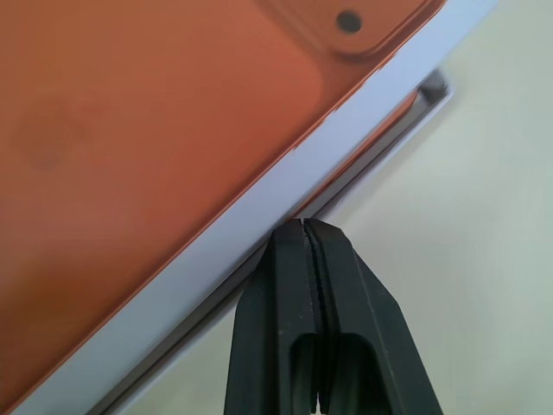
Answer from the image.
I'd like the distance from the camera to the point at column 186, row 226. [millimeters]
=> 85
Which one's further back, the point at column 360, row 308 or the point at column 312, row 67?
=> point at column 312, row 67
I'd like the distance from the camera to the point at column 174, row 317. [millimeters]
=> 75
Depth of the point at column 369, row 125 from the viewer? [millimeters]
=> 84
